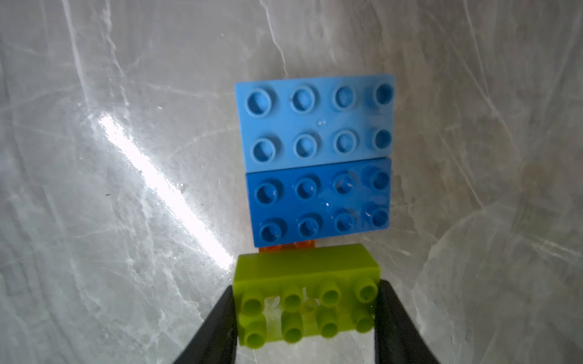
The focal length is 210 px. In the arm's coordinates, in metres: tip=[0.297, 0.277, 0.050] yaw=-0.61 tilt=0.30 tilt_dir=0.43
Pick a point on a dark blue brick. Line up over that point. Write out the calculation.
Dark blue brick: at (318, 201)
Spot straight below the gripper: (291, 297)
Offset right in the image ≈ 0.011 m
Offset up in the image ≈ 0.043 m
Image right, in the arm's axes = (cos(yaw), sin(yaw)) = (cos(-0.61), sin(-0.61)) = (0.820, -0.573)
Image up, in the arm's axes = (-sin(yaw), cos(yaw)) = (0.573, 0.820)
Move = offset right × image right + offset up × image up = 0.011 × (0.820, -0.573) + 0.043 × (0.573, 0.820) = (0.034, 0.029) m
New position = tip + move = (0.297, 0.277) + (0.034, 0.029) = (0.331, 0.306) m
Length of the move = √(0.034² + 0.029²) = 0.045 m
Already lined up (within 0.02 m)? 0.045 ≥ 0.02, so no
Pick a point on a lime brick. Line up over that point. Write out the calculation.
Lime brick: at (305, 267)
Spot straight below the gripper: (291, 297)
Offset right in the image ≈ 0.005 m
Offset up in the image ≈ 0.018 m
Image right, in the arm's axes = (cos(yaw), sin(yaw)) = (cos(-0.61), sin(-0.61)) = (0.820, -0.573)
Image up, in the arm's axes = (-sin(yaw), cos(yaw)) = (0.573, 0.820)
Move = offset right × image right + offset up × image up = 0.005 × (0.820, -0.573) + 0.018 × (0.573, 0.820) = (0.014, 0.012) m
New position = tip + move = (0.297, 0.277) + (0.014, 0.012) = (0.311, 0.289) m
Length of the move = √(0.014² + 0.012²) = 0.018 m
Already lined up (within 0.02 m)? 0.018 < 0.02, so yes
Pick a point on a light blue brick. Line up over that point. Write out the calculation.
Light blue brick: at (315, 120)
Spot straight below the gripper: (291, 297)
Offset right in the image ≈ 0.009 m
Offset up in the image ≈ 0.075 m
Image right, in the arm's axes = (cos(yaw), sin(yaw)) = (cos(-0.61), sin(-0.61)) = (0.820, -0.573)
Image up, in the arm's axes = (-sin(yaw), cos(yaw)) = (0.573, 0.820)
Move = offset right × image right + offset up × image up = 0.009 × (0.820, -0.573) + 0.075 × (0.573, 0.820) = (0.050, 0.056) m
New position = tip + move = (0.297, 0.277) + (0.050, 0.056) = (0.347, 0.333) m
Length of the move = √(0.050² + 0.056²) = 0.075 m
Already lined up (within 0.02 m)? 0.075 ≥ 0.02, so no
